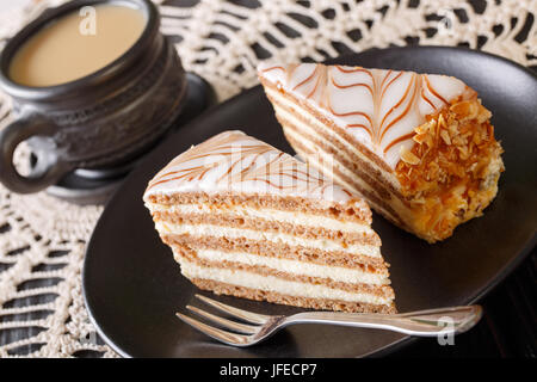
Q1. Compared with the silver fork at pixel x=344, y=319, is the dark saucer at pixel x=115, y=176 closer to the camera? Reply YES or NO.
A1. NO

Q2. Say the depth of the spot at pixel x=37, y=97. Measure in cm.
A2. The spot at pixel x=37, y=97 sits about 48.7 centimeters away.

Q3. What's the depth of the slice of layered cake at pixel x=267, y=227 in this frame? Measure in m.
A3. Depth: 0.441 meters.

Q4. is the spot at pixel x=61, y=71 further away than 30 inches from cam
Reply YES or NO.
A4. NO

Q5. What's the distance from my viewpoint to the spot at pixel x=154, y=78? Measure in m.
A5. About 0.515 meters.

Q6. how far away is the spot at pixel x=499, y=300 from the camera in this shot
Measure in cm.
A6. Maybe 41.0 centimeters.

